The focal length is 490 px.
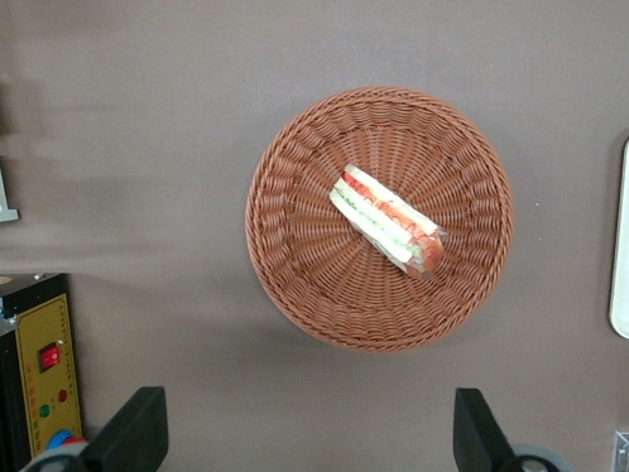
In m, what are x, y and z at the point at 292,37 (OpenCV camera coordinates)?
(-0.025, -0.229, 0.567)

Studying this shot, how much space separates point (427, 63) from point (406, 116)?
0.08m

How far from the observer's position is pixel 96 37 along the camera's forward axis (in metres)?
0.58

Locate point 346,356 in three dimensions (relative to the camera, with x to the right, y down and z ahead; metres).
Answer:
(0.041, 0.152, 0.615)

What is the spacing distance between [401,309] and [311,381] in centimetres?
15.0

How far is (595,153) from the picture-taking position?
0.56 m

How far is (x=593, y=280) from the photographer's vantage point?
1.918 feet

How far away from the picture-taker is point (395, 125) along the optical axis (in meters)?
0.56

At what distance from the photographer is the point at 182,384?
0.63m

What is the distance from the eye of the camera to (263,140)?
1.918ft

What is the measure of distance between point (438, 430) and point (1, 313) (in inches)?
20.25

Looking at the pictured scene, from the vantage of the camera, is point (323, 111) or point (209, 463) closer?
point (323, 111)

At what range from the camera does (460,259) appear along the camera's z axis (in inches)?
22.55

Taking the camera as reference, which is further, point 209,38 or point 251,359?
point 251,359

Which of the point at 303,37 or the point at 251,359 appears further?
the point at 251,359

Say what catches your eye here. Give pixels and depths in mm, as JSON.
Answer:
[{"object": "sandwich", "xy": [385, 218], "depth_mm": 480}, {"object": "yellow panel", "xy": [37, 366], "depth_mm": 547}, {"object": "round wicker basket", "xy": [311, 270], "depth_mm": 590}]

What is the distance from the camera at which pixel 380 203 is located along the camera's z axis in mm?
492

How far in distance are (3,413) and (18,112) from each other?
33.5 cm
